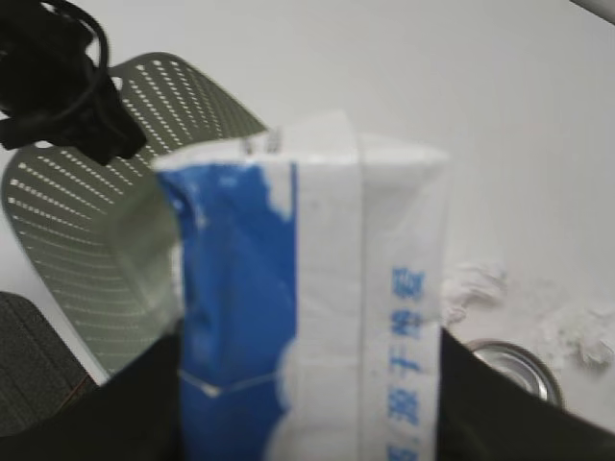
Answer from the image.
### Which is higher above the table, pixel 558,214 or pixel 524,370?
pixel 524,370

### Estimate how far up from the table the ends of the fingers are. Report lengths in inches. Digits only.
10.2

